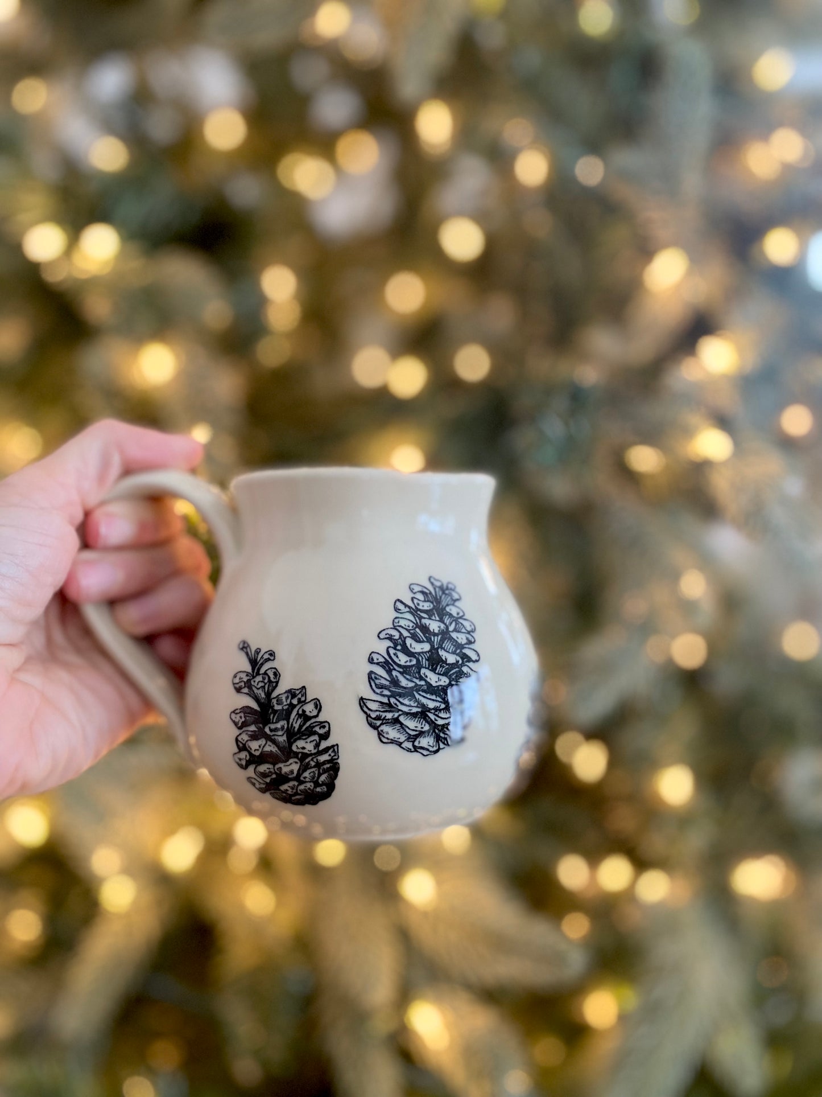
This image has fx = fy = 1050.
Along the camera's viewing axis, the mug rim is 282 millimeters out.
In the real scene, the ceramic mug near (346, 649) and the mug rim near (358, 474) are separated by 47 millimeters, point to point.
Taking the ceramic mug near (346, 649) as the reference, the mug handle near (137, 648) is farther away by 53 millimeters.
Of point (124, 583) and point (410, 813), the camera is closer to point (410, 813).
